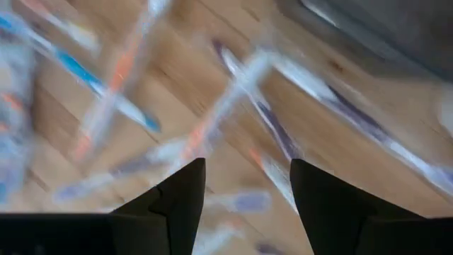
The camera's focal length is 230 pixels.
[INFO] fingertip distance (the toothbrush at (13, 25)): 25.9 centimeters.
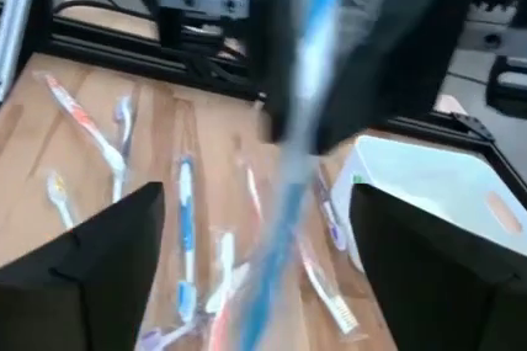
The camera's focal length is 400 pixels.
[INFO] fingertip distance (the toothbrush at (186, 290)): 24.5 centimeters.
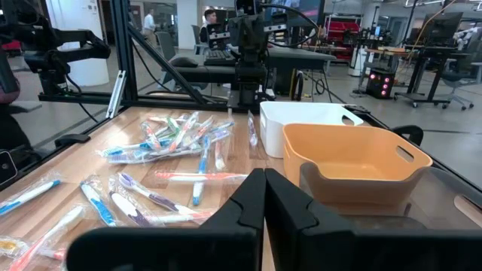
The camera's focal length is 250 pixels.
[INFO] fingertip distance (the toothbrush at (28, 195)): 38.6 centimeters.
